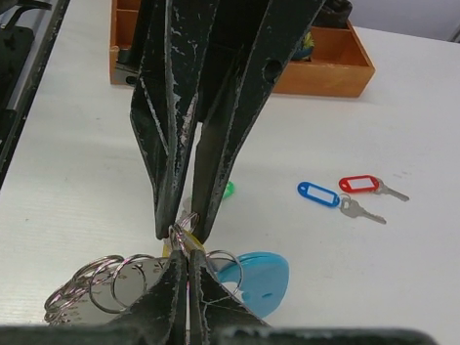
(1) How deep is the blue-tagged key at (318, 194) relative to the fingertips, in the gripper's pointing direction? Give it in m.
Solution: 0.202 m
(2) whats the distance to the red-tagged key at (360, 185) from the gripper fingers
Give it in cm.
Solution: 35.4 cm
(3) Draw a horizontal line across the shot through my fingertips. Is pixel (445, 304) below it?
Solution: Yes
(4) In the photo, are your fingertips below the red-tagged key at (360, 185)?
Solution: Yes
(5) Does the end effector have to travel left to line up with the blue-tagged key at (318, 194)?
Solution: No
